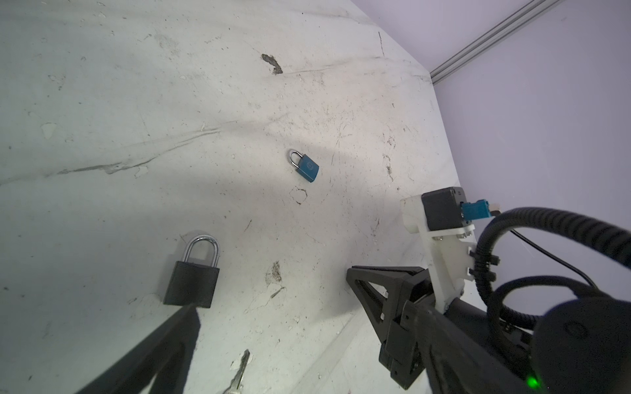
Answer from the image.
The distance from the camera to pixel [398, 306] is 198 mm.
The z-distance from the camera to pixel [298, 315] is 222 mm.
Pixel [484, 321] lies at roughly 167 mm from the camera.
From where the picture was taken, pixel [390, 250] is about 342 mm away.
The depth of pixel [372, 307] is 235 mm.
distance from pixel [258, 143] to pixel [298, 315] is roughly 174 mm
